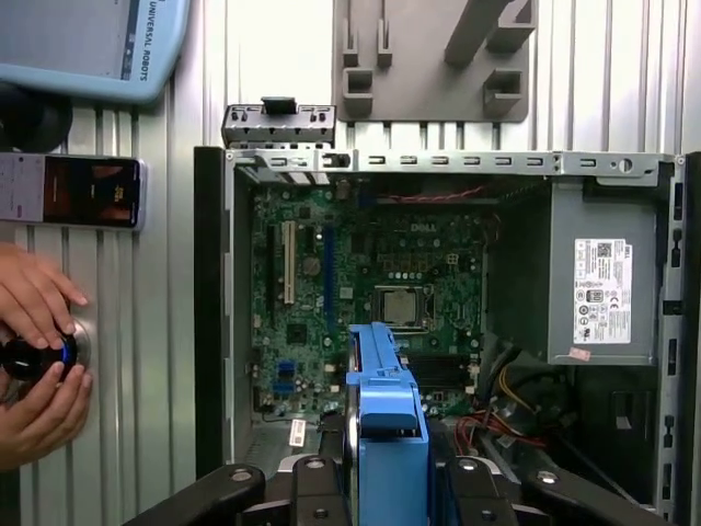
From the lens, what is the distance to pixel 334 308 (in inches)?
18.13

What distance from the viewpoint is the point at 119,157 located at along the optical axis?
0.463m

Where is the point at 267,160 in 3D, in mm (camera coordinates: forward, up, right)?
(302, 75, -57)

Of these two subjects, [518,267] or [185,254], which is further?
[185,254]

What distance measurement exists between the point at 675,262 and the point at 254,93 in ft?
1.377

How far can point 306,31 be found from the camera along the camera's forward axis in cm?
46.9

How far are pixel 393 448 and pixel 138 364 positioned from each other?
1.427ft

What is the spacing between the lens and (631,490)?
0.349 metres

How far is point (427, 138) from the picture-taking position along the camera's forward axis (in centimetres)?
47.2

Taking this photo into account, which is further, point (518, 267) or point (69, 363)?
point (69, 363)

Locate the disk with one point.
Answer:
(385, 404)

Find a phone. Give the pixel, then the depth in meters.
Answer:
[77, 192], 0.466 meters

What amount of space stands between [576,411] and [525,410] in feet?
0.173

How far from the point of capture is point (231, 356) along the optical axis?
31.3 cm

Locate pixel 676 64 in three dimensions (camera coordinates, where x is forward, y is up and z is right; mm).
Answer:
(467, 222, 355)

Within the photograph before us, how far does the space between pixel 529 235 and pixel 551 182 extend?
52mm

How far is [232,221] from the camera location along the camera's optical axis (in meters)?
0.311

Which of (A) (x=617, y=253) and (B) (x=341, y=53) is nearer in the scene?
(A) (x=617, y=253)

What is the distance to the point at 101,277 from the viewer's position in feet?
1.577
